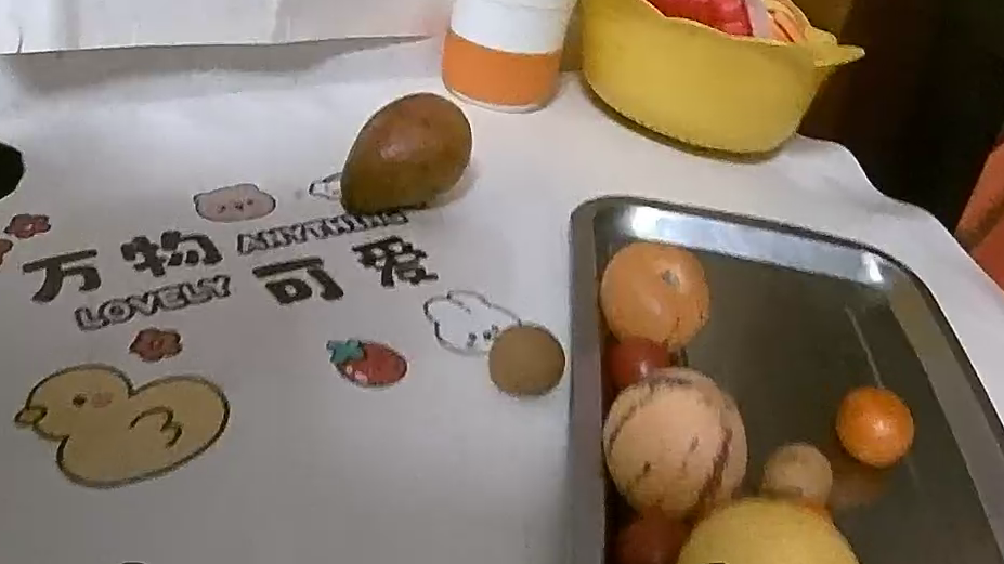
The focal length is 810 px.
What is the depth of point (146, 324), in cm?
29.7
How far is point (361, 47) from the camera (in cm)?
50.8
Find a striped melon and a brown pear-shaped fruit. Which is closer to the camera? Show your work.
Striped melon: at (676, 443), depth ≈ 23.8 cm
Brown pear-shaped fruit: at (407, 153), depth ≈ 36.5 cm
Compare the depths: 23.8 < 36.5
Closer: striped melon
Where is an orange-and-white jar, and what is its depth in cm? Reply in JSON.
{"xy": [508, 37], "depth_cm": 48.3}
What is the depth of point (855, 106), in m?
0.630
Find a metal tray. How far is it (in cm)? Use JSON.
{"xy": [957, 389], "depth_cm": 32.4}
